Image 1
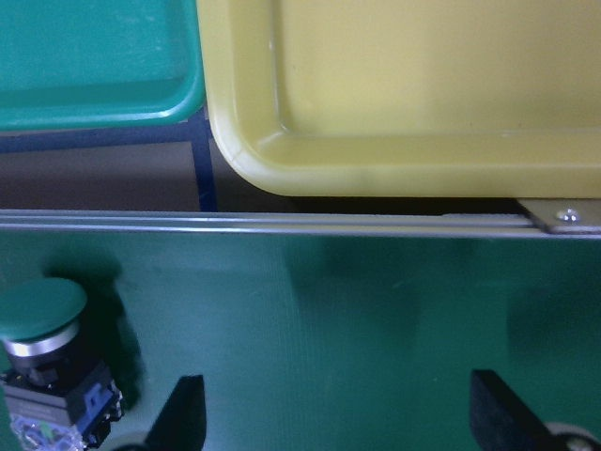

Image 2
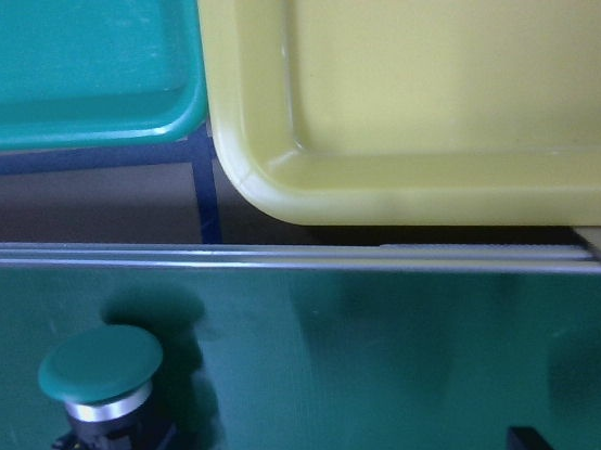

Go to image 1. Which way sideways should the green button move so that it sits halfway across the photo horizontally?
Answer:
Right
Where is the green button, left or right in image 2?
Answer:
Left
